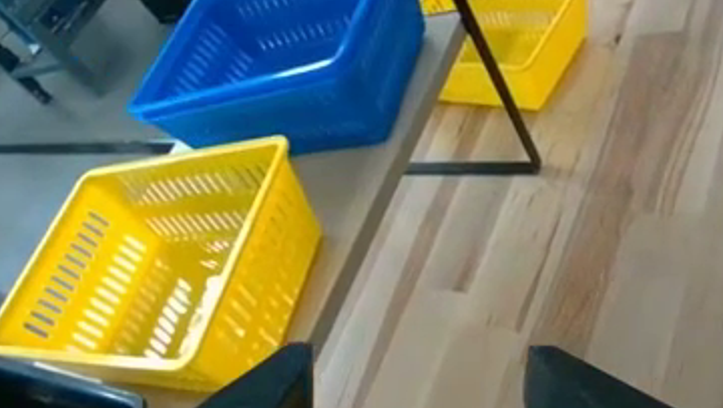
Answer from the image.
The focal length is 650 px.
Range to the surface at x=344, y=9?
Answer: ~40.5 cm
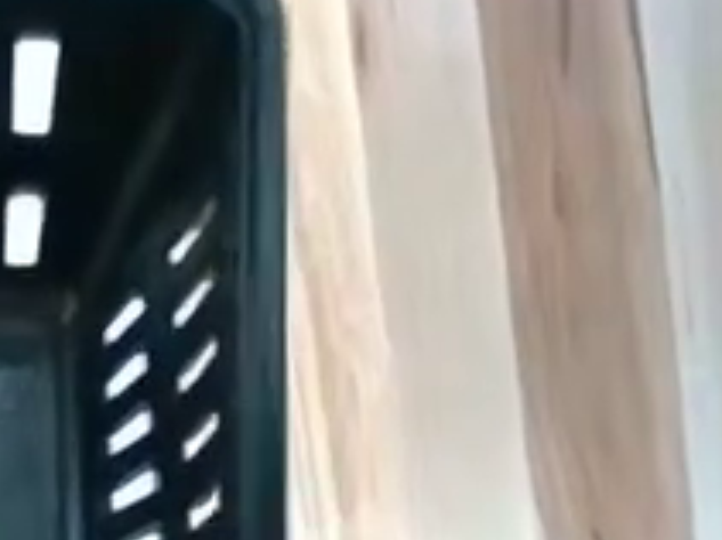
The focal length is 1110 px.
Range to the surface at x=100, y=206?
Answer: ~14.8 cm
